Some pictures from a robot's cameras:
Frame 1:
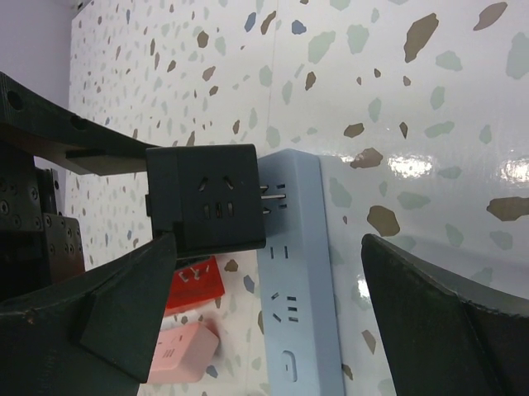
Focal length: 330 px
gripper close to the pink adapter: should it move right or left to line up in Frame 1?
Left

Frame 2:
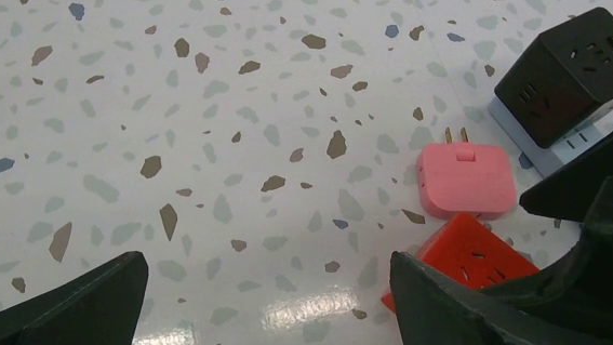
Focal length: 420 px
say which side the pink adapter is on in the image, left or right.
Right

